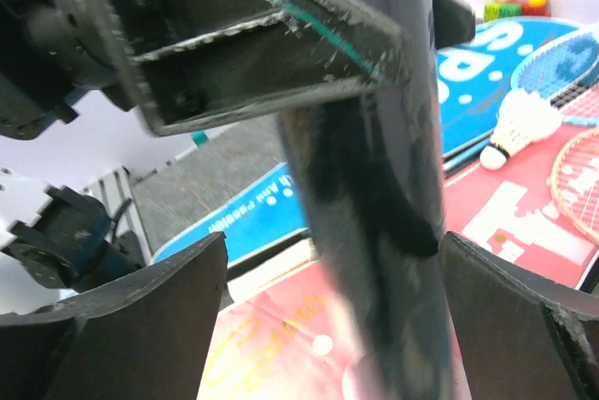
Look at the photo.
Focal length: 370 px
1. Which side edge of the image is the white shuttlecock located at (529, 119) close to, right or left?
Right.
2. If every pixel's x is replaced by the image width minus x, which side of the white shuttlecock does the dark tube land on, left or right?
Right.
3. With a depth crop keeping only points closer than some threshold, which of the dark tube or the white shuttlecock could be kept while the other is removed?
The dark tube.
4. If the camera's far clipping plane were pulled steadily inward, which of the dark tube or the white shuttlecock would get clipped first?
The white shuttlecock.
